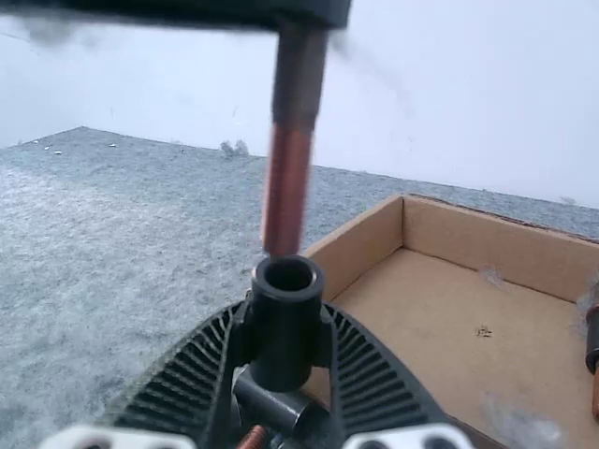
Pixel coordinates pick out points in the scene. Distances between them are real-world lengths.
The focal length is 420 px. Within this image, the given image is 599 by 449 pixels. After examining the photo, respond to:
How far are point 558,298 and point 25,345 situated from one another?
304 millimetres

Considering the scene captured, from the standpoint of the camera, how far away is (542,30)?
0.34 meters

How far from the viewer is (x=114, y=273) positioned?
11.39 inches

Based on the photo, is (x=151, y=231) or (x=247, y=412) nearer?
(x=247, y=412)

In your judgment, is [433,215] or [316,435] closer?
[316,435]

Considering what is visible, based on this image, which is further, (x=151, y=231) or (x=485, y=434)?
(x=151, y=231)

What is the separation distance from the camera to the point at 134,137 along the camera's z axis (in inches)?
23.15

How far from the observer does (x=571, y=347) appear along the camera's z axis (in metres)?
0.22

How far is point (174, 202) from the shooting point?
1.283 ft

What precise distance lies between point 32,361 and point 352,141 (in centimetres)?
33.9

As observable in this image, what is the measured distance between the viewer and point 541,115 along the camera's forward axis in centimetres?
36.3

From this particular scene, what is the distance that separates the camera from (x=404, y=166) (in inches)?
17.08

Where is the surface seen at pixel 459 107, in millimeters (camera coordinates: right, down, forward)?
(138, -109, 390)

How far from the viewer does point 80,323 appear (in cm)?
24.5

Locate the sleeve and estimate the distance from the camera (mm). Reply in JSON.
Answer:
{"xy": [285, 327], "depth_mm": 108}

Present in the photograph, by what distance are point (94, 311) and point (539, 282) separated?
0.880 feet

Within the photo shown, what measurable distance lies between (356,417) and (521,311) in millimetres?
197

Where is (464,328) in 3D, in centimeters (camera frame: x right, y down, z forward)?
(8.5, 5.7, 23.2)
